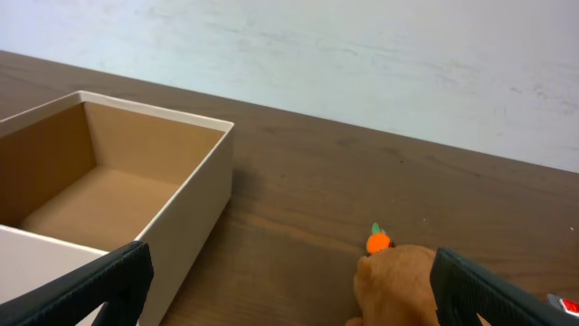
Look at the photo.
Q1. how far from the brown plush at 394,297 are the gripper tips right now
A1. 149 mm

